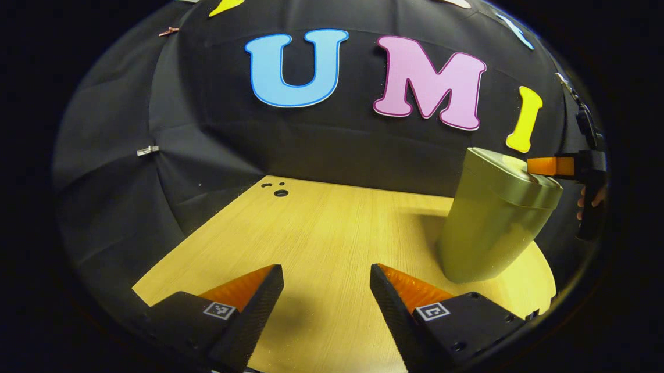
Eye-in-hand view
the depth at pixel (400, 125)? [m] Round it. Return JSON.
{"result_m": 0.52}
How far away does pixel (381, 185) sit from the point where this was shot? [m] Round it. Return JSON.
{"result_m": 0.68}
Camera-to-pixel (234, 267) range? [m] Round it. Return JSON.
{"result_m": 0.33}
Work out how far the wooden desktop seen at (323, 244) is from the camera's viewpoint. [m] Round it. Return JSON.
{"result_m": 0.44}
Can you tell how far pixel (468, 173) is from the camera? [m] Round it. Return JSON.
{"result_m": 0.31}
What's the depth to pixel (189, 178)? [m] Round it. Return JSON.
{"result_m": 0.63}
